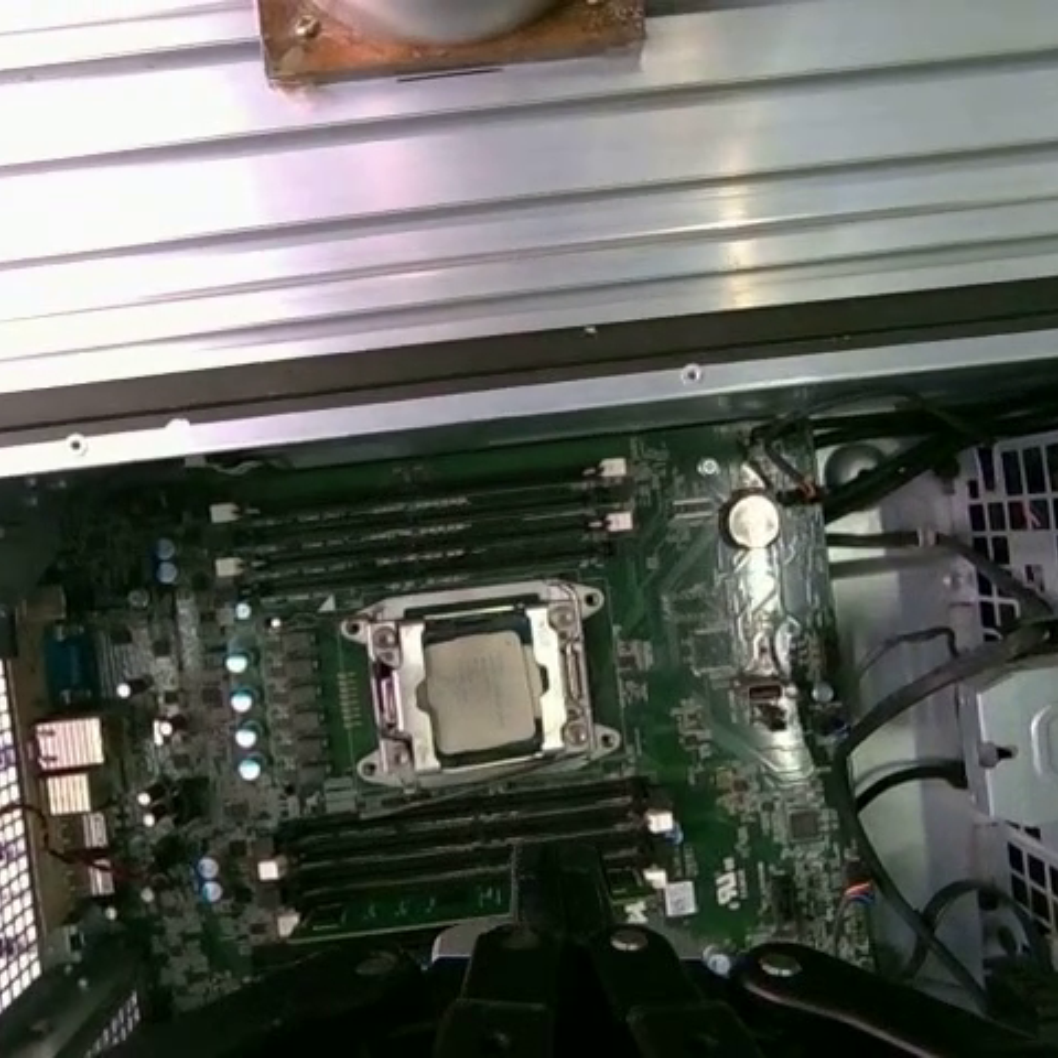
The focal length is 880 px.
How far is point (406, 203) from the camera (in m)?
0.363
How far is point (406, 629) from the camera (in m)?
0.335
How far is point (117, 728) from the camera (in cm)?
33.5
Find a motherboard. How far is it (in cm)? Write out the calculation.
Pixel: (362, 682)
Edge pixels: (43, 745), (833, 688)
Size in the image = √((833 − 43)² + (745 − 688)²) = 792 px
Real size ≈ 30.1 cm
Depth = focal length × real size / size in the image = 880 × 30.1 / 792 = 33.4 cm
